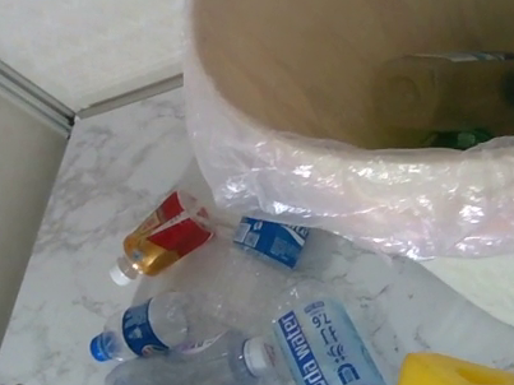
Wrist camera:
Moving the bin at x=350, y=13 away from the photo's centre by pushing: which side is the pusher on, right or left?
left
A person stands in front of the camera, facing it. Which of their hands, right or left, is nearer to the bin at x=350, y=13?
left
